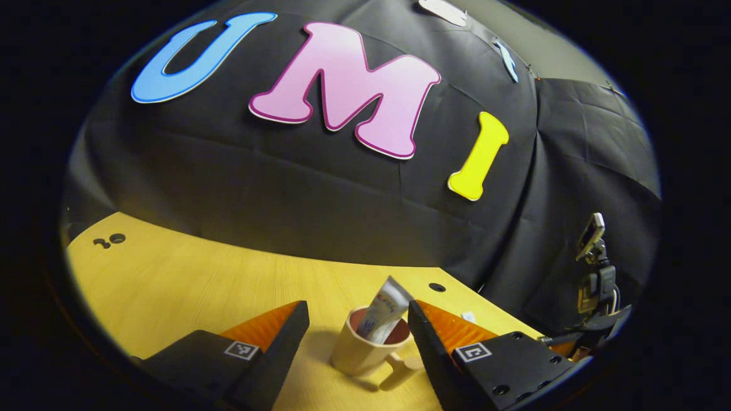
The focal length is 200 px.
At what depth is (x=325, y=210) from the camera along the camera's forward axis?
1.435 feet

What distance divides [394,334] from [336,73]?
50.1 cm

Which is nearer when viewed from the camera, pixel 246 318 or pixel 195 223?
pixel 246 318

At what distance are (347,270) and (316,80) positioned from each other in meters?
0.500

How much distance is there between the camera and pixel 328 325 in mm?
267

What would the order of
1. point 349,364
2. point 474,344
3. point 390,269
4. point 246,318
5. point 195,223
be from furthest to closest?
point 390,269
point 195,223
point 246,318
point 349,364
point 474,344

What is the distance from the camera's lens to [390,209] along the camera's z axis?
483 mm

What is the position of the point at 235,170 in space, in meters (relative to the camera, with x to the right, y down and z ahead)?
(-0.259, -0.085, 0.337)

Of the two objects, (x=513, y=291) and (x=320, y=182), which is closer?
(x=320, y=182)

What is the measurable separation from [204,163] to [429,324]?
1.506 ft

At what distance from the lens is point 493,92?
470mm

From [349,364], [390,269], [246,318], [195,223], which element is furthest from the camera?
[390,269]

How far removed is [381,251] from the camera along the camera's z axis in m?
0.529

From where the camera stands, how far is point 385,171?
0.443 m

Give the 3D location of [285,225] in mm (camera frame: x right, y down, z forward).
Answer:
(-180, 49, 426)

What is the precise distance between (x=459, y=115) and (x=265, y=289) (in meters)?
0.650

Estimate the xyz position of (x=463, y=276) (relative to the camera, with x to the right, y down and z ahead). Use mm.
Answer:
(402, 322, 702)

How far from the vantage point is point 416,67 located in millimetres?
371

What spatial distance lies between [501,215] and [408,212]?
454 mm

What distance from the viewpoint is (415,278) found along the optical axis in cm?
51.3

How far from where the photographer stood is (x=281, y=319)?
0.332ft

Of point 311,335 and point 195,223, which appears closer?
point 311,335

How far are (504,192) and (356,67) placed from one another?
667mm
